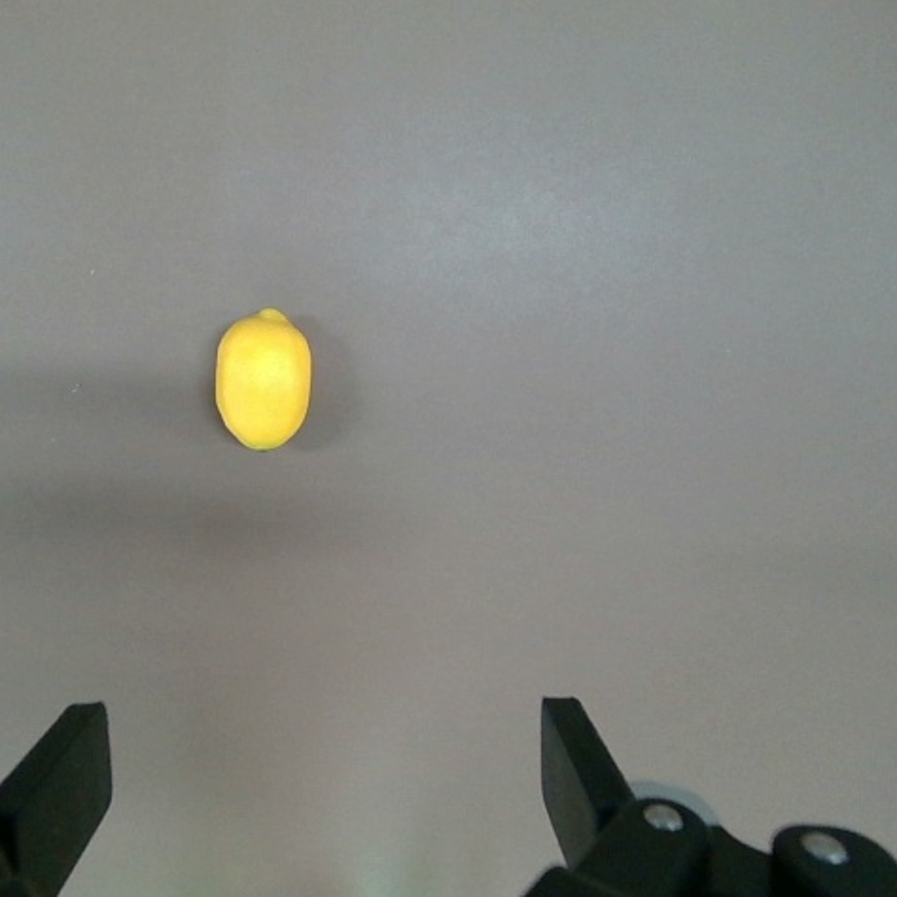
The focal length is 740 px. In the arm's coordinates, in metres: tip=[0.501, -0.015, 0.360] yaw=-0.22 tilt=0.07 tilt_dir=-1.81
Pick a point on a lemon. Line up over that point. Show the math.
Lemon: at (262, 349)
Going straight down, the gripper lands at: (354, 432)
Gap right in the image: about -0.055 m
Gap up in the image: about 0.063 m
Image right, in the arm's axes = (cos(yaw), sin(yaw)) = (cos(-0.22), sin(-0.22)) = (0.976, -0.218)
Image up, in the arm's axes = (-sin(yaw), cos(yaw)) = (0.218, 0.976)
Move = gap right * image right + gap up * image up = -0.055 * (0.976, -0.218) + 0.063 * (0.218, 0.976) = (-0.040, 0.073) m
New position = tip + move = (0.501, -0.015) + (-0.040, 0.073) = (0.461, 0.058) m
Distance to move = sqrt((-0.040)^2 + 0.073^2) = 0.083 m
Already lined up (within 0.02 m)? 0.083 >= 0.02, so no
